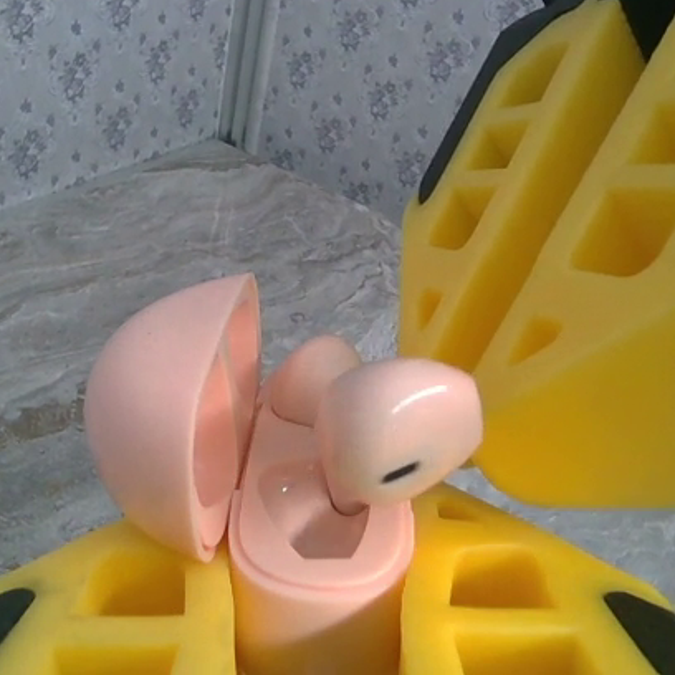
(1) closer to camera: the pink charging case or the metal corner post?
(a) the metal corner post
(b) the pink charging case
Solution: (b)
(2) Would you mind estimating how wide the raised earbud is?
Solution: 1.6 cm
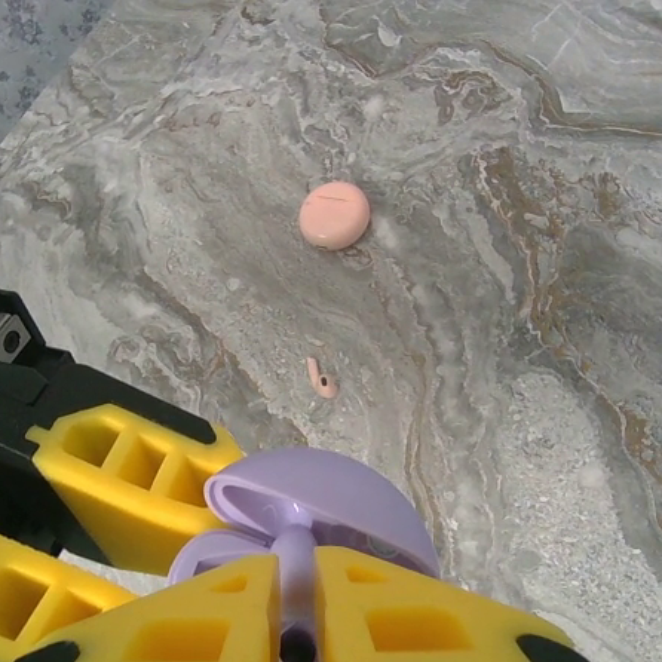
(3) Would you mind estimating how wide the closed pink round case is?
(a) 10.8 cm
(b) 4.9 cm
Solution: (b)
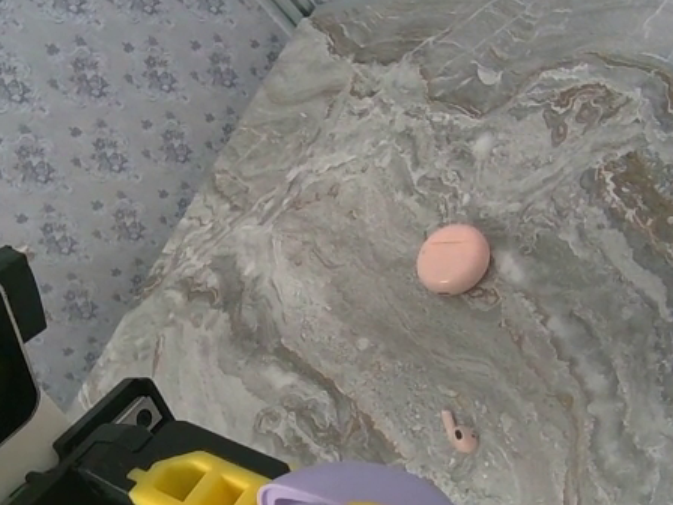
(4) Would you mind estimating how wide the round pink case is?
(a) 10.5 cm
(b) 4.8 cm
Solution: (b)
